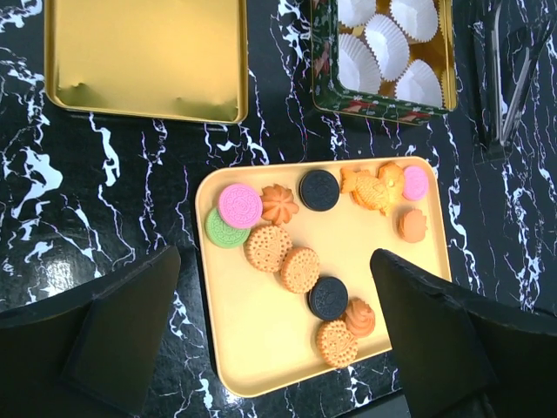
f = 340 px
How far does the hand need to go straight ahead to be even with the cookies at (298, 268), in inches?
3.8
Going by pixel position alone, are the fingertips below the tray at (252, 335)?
no
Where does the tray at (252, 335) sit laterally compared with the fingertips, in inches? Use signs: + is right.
-1.0
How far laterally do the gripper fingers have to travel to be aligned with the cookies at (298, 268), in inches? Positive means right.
0.8
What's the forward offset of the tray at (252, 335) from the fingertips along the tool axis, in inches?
1.7
